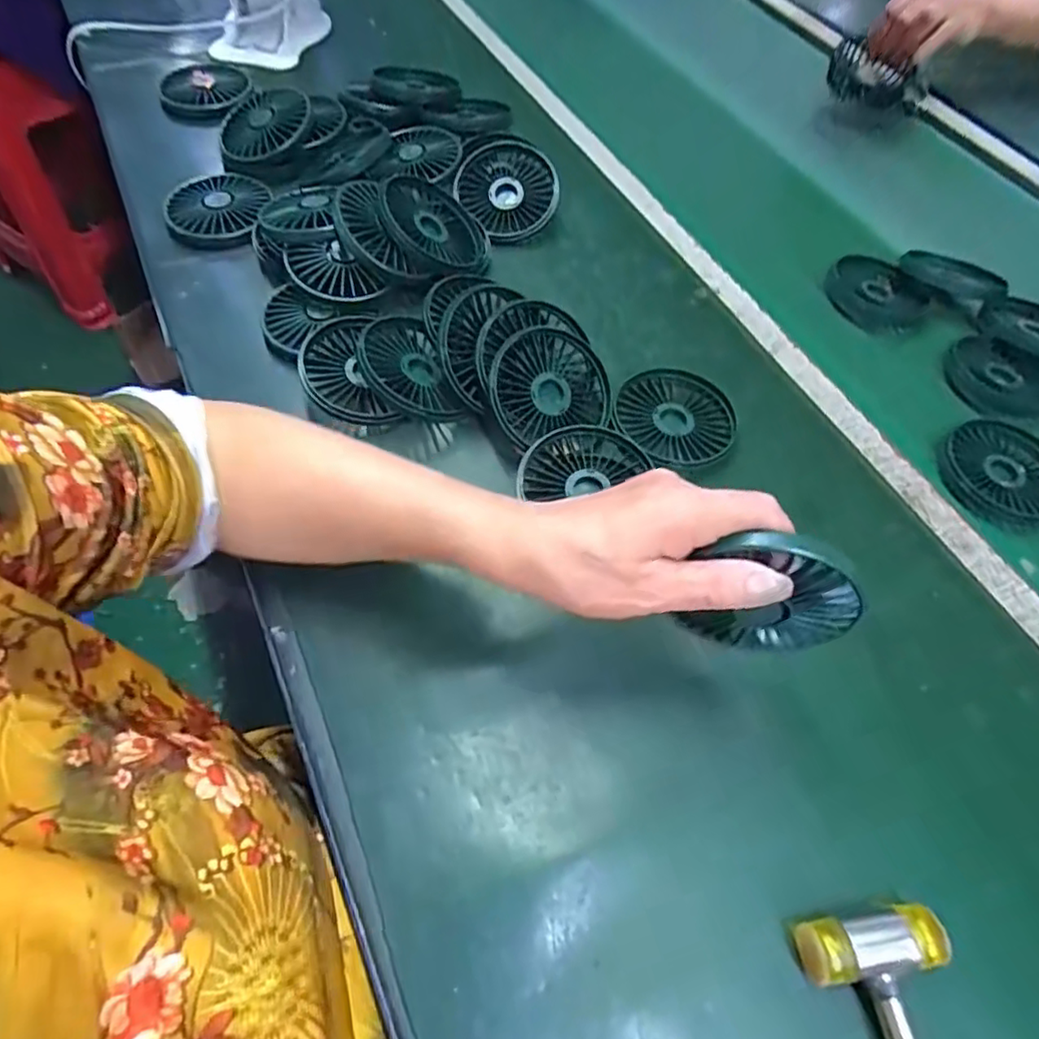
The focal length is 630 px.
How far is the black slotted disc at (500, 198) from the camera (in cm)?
56.1
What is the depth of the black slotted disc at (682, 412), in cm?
45.6
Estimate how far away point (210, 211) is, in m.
0.518
